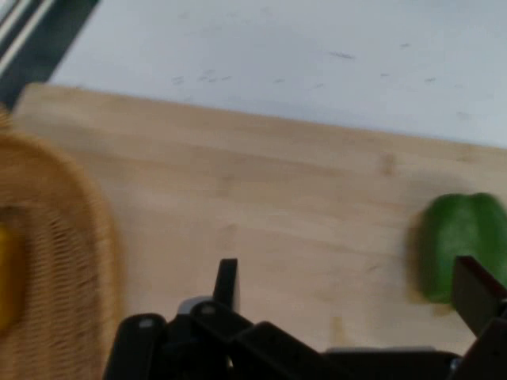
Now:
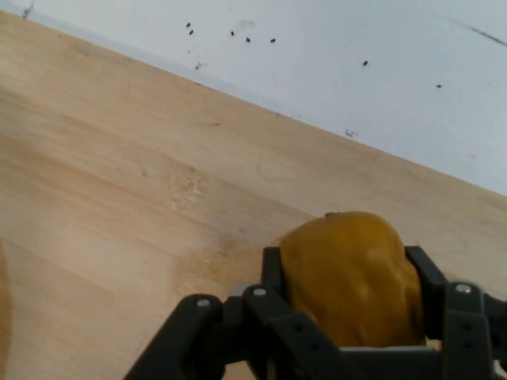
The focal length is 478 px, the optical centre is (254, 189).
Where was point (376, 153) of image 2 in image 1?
[299, 123]
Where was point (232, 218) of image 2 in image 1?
[231, 167]
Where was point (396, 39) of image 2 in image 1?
[300, 66]
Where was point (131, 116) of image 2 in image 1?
[166, 128]
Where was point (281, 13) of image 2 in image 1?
[236, 63]
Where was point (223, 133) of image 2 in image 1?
[217, 127]
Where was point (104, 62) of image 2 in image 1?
[145, 104]
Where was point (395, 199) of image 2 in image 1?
[312, 142]
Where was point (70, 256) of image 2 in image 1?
[149, 202]
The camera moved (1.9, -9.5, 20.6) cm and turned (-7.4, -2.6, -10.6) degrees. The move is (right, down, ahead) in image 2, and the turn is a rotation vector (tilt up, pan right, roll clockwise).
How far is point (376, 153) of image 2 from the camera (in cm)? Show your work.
In image 1: (299, 123)
Lens distortion: small
Without the rotation = (299, 123) rotated by (7.4, 2.6, 10.6) degrees = (340, 70)
Parallax in y = 70 − 153 = -83 px
Pixels from centre = 70 − 189 = -119 px
Depth = (focal length × move down − pixels from centre × move ahead) / parallax = (478 × (-9.5) − (-119) × 20.6) / (-83) = (-4541 − (-2451.4)) / (-83) = -2089.6 / (-83) = 25.2 cm
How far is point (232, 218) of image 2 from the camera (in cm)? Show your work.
In image 1: (231, 167)
Lens distortion: small
Without the rotation = (231, 167) rotated by (7.4, 2.6, 10.6) degrees = (263, 103)
Parallax in y = 103 − 218 = -115 px
Pixels from centre = 103 − 189 = -86 px
Depth = (focal length × move down − pixels from centre × move ahead) / parallax = (478 × (-9.5) − (-86) × 20.6) / (-115) = (-4541 − (-1771.6)) / (-115) = -2769.4 / (-115) = 24.1 cm
